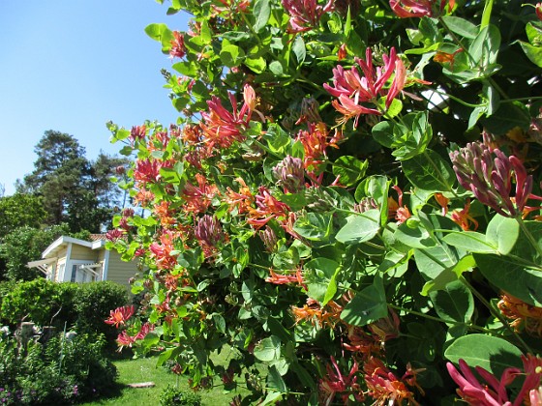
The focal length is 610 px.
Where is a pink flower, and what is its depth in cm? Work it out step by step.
Location: (367, 85)
Opposite edges: (333, 104), (404, 64)
Span in pixels = sqrt((404 - 333)^2 + (104 - 64)^2) = 81 px
Real span ≈ 7.8 cm
Depth = focal length * real span / span in pixels = 610 * 7.8 / 81 = 58.7 cm
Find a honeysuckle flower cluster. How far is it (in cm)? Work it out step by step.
Location: (493, 178)
Opposite edges: (454, 151), (526, 203)
Span in pixels = sqrt((526 - 454)^2 + (203 - 151)^2) = 89 px
Real span ≈ 6.6 cm
Depth = focal length * real span / span in pixels = 610 * 6.6 / 89 = 45.2 cm
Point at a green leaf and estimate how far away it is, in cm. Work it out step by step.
Location: (485, 353)
Opposite edges: (447, 348), (520, 359)
Span in pixels = sqrt((520 - 447)^2 + (359 - 348)^2) = 74 px
Real span ≈ 6.1 cm
Depth = focal length * real span / span in pixels = 610 * 6.1 / 74 = 50.3 cm
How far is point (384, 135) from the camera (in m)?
0.605
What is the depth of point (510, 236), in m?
0.476
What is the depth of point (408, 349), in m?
0.665
